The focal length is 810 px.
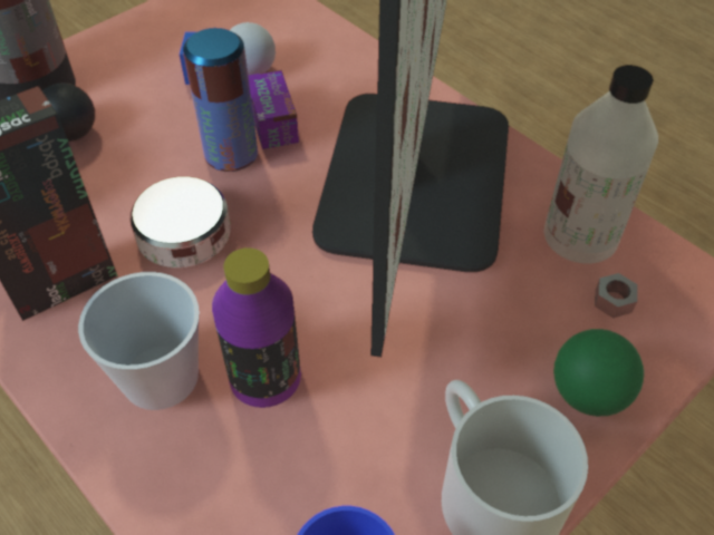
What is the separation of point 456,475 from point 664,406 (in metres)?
0.216

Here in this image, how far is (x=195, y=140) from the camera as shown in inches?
32.48

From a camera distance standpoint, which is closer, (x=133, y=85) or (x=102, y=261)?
(x=102, y=261)

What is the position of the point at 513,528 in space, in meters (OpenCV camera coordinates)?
(0.099, 0.165, 0.509)

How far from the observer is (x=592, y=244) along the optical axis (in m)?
0.705

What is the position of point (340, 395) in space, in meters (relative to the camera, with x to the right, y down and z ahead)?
(-0.013, 0.101, 0.642)

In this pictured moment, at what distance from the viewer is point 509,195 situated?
77.8cm

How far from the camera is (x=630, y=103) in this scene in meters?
0.606

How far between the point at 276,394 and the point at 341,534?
0.140m

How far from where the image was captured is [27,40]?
790 millimetres

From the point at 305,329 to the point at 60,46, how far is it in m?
0.410

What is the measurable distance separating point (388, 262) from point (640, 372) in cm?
22.2

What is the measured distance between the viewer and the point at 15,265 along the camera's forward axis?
2.102 feet

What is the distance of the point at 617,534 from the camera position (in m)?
1.311

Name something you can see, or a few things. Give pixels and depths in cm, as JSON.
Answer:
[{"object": "mug", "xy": [510, 466], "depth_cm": 60.0}, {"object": "nut", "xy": [619, 288], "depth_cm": 69.9}, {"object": "bottle", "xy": [257, 330], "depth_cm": 55.6}, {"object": "can", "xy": [180, 222], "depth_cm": 70.9}]

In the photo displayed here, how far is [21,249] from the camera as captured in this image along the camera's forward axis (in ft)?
2.078

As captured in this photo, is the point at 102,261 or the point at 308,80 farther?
the point at 308,80
